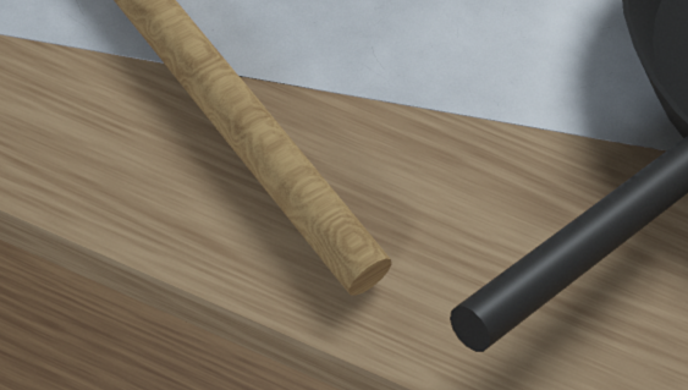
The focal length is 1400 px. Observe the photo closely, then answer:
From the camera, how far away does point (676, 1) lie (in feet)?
2.49

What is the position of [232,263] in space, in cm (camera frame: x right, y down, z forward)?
(-5.2, 3.2, 66.0)

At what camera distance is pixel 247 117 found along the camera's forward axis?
2.208ft

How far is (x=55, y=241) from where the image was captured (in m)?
0.66

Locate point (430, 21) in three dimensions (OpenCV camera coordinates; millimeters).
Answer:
(46, -92, 745)

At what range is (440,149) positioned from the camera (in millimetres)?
703

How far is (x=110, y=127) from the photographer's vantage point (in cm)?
69.6

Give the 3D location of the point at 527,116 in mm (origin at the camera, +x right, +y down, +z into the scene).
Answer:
(94, -40, 716)

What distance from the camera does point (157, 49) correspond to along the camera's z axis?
70.4 centimetres

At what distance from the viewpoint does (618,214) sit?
619 millimetres

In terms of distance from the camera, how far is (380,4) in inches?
29.48

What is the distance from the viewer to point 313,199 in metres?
0.65
